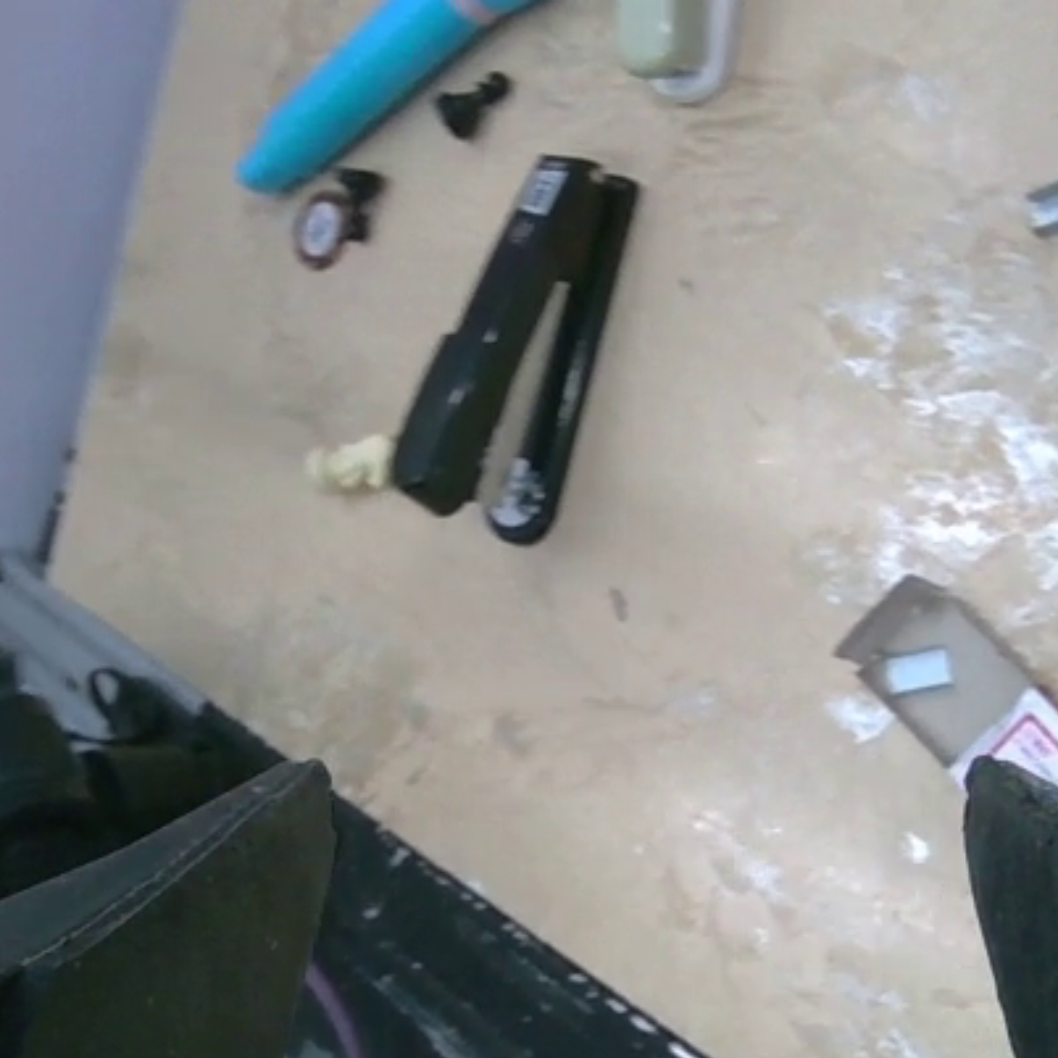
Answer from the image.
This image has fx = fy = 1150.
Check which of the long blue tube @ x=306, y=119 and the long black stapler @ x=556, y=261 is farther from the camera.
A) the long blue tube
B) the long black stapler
A) the long blue tube
